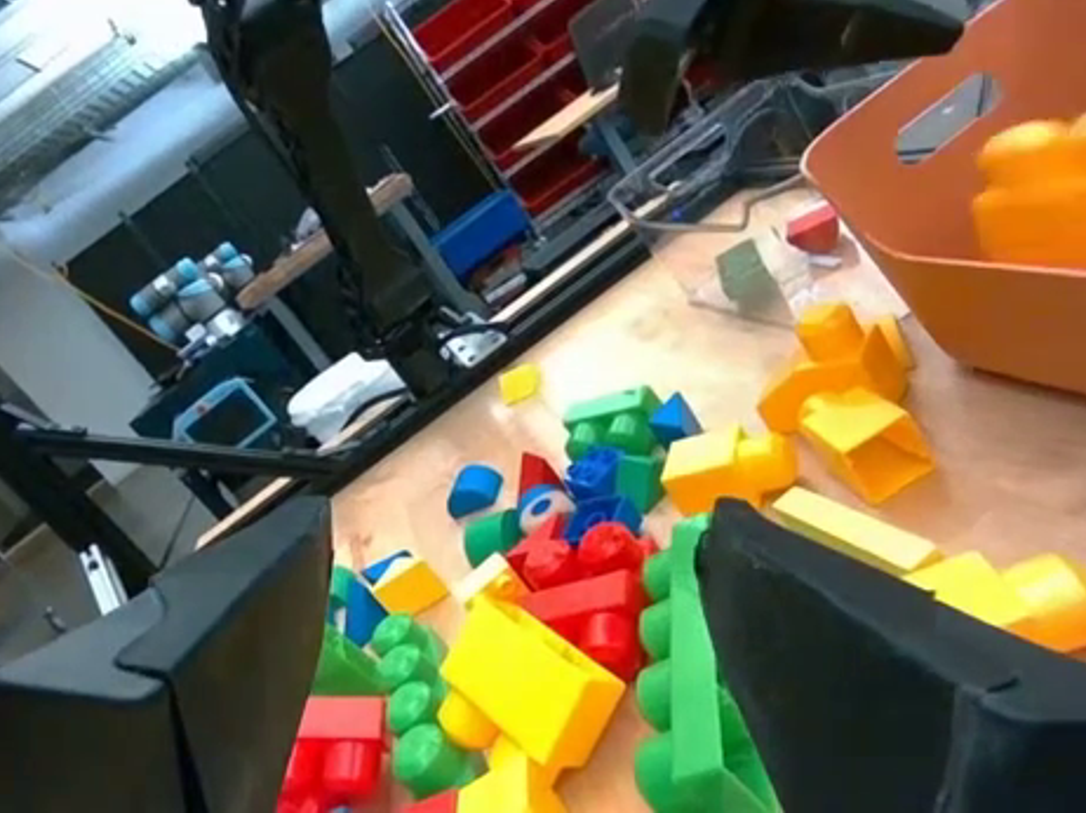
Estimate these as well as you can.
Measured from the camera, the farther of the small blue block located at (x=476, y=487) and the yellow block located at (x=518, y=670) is the small blue block.
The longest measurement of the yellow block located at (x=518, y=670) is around 7 cm.
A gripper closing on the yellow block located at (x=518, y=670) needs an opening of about 4 cm.
